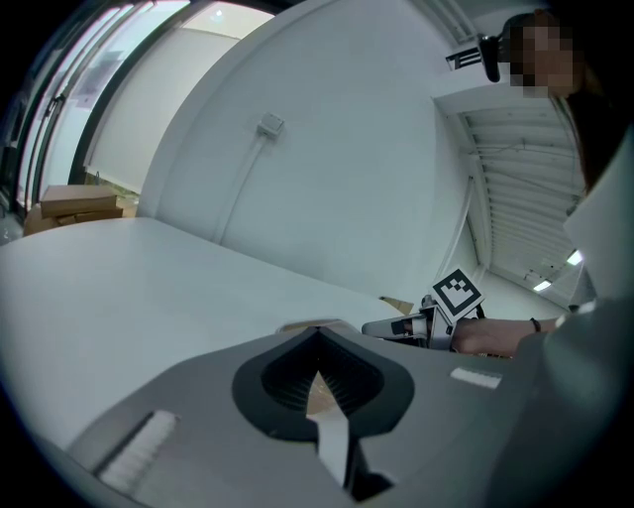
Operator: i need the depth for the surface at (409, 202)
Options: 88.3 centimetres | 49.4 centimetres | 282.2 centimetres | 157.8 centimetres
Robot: 88.3 centimetres
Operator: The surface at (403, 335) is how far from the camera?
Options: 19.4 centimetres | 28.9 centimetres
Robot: 19.4 centimetres
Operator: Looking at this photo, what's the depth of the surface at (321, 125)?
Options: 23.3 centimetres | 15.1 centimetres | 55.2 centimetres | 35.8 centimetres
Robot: 55.2 centimetres
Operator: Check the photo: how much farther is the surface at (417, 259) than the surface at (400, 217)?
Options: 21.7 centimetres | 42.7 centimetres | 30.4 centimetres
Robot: 21.7 centimetres
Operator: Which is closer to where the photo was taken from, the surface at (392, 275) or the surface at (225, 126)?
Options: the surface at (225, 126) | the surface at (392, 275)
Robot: the surface at (225, 126)
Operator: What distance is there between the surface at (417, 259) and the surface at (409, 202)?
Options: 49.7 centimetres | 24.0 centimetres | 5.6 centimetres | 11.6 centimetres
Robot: 49.7 centimetres
